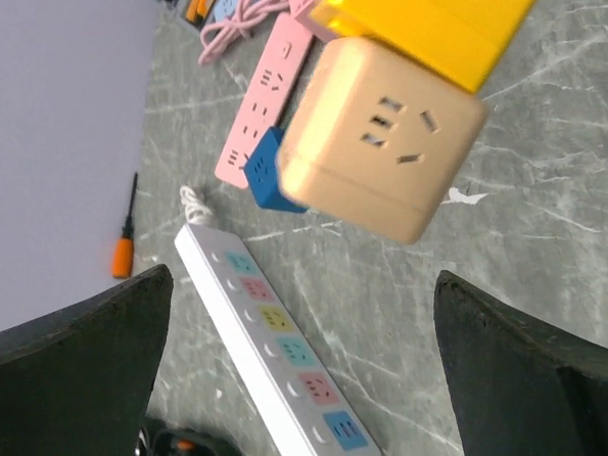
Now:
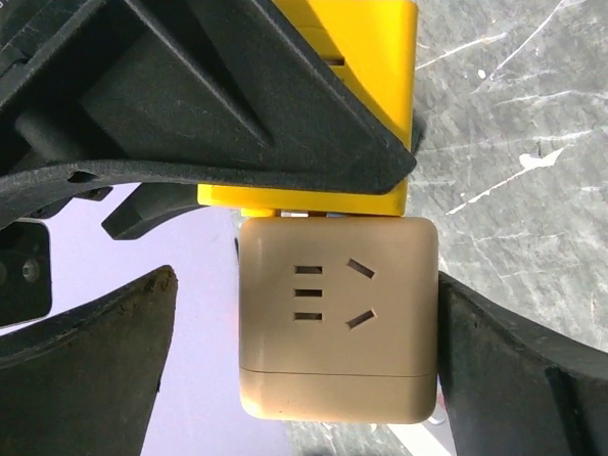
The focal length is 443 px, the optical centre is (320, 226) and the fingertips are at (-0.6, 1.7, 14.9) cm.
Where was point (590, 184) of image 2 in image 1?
[497, 230]
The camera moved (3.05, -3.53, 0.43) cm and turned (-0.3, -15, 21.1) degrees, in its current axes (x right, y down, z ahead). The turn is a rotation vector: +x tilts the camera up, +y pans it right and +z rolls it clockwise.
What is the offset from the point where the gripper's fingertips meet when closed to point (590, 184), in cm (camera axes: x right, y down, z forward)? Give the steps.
Same point in image 1: (497, 230)
Lens distortion: small
With the camera's turn undone = (497, 230) rotated by (0.3, 15, -21.1) degrees = (635, 131)
Shift in y = 131 - 184 = -53 px
Pixels from centre = 131 - 226 = -95 px
Depth = (focal length * move down - pixels from centre * move ahead) / shift = (443 * (-3.53) - (-95) * 0.43) / (-53) = (-1563.79 - (-40.85)) / (-53) = -1522.94 / (-53) = 28.7 cm
Right of the camera: about 17.7 cm
Down from the camera: about -2.8 cm
Offset = (right, down, depth) - fingertips = (17.7, -2.8, 28.7) - (-0.6, 1.7, 14.9) = (18.3, -4.5, 13.8) cm
Between the fingers? no
